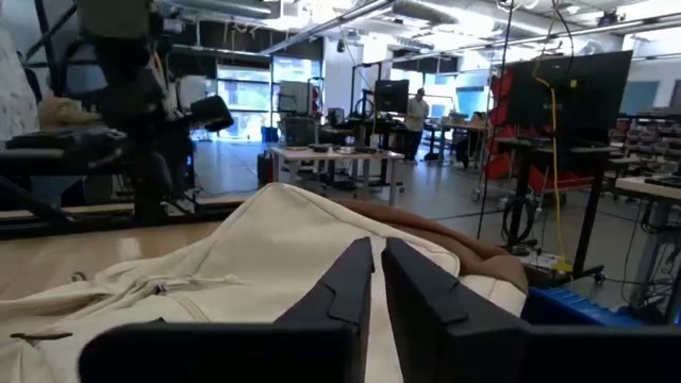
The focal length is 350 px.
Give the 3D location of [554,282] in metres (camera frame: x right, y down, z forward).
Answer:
(1.511, 0.632, 2.423)

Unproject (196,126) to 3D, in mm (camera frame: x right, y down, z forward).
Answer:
(-182, -84, 430)

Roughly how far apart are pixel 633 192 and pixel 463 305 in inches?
103.70

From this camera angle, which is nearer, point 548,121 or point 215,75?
point 548,121

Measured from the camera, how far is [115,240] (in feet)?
2.047

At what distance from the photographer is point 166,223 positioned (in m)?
0.722

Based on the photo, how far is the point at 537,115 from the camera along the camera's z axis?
7.705 feet

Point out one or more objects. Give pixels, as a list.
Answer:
- cream fabric [266,245]

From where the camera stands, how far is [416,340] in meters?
0.071

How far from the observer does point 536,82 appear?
7.730ft

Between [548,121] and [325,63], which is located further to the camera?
[325,63]

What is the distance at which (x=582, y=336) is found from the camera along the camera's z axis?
34 mm

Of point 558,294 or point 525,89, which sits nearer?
point 558,294

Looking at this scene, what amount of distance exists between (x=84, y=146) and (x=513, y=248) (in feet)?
9.639

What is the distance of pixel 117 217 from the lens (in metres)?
0.694

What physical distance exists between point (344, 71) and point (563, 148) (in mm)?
3594

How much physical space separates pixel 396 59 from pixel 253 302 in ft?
17.675

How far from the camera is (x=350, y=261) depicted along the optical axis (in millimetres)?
87
